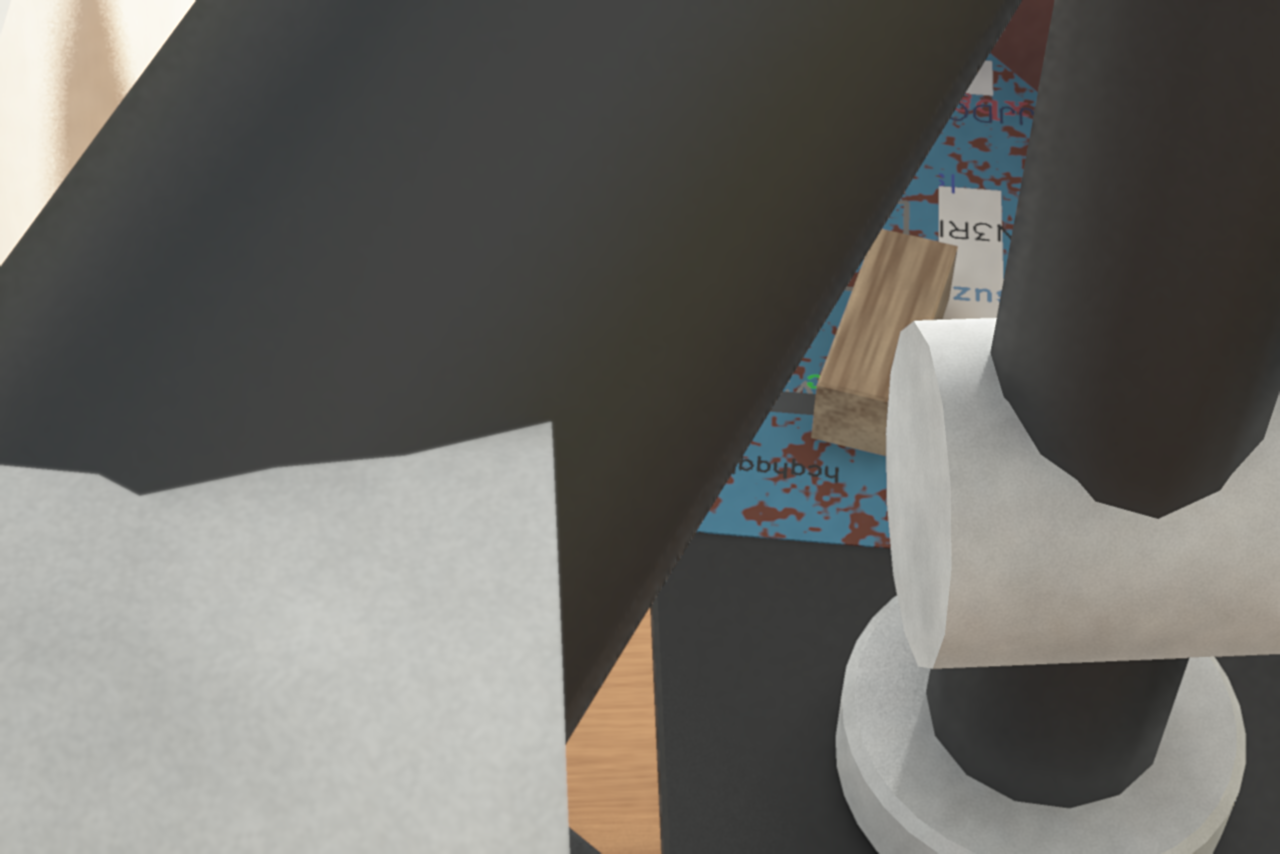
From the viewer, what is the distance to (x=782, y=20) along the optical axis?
0.211m

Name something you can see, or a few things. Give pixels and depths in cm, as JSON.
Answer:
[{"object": "block", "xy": [871, 335], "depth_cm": 83.8}]

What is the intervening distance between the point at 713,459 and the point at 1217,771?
1.711ft

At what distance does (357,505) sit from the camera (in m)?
0.188

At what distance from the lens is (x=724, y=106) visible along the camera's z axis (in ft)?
0.684

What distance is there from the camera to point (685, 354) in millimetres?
210

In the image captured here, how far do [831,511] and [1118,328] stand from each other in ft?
0.971

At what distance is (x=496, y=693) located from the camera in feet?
0.574

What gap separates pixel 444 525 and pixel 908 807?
52.2 centimetres

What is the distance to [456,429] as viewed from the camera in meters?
0.196

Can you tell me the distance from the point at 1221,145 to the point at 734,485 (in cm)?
36.8

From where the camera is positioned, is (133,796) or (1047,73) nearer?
(133,796)

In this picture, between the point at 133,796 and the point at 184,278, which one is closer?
the point at 133,796

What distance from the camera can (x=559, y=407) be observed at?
7.94 inches

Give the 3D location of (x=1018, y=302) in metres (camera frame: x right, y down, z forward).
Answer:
(0.103, -0.034, 0.559)

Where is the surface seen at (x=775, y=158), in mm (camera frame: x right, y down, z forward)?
(14, -28, 212)

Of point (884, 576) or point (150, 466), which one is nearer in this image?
point (150, 466)

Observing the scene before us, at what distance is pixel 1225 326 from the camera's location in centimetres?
52.4
